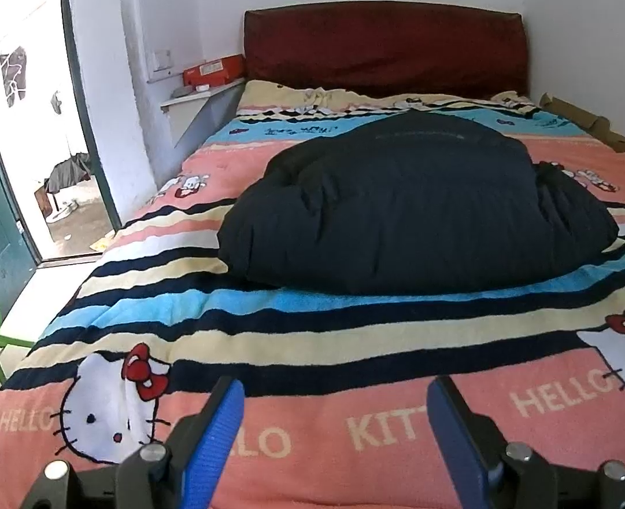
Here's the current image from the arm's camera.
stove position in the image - not in the image
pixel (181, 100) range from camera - 1370mm
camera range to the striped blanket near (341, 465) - 225mm
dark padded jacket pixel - (412, 211)
